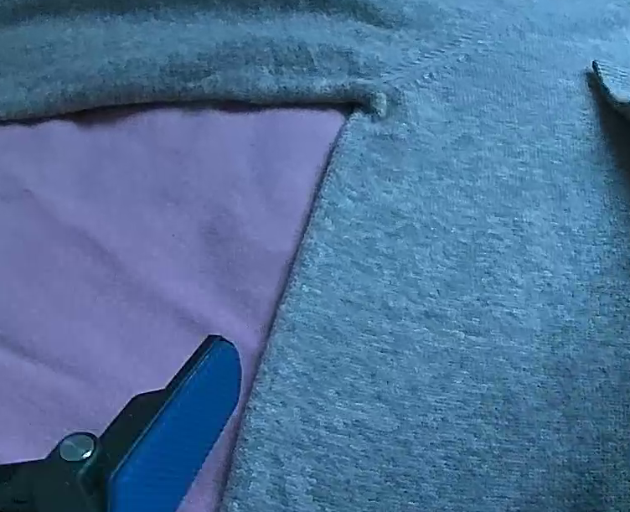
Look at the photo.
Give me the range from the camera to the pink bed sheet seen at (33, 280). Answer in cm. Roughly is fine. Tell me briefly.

Depth: 15cm.

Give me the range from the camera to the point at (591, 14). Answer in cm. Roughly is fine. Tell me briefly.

Depth: 23cm.

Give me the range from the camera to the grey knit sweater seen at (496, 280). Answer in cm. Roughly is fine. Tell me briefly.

Depth: 15cm.

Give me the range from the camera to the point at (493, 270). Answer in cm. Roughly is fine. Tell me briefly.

Depth: 15cm.

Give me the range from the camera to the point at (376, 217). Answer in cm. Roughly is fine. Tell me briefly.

Depth: 16cm.

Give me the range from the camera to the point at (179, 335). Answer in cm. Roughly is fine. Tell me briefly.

Depth: 14cm.

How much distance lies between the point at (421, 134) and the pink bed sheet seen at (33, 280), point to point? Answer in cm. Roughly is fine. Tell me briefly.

I'd say 14cm.

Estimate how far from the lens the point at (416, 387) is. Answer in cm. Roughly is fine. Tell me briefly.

Around 13cm.

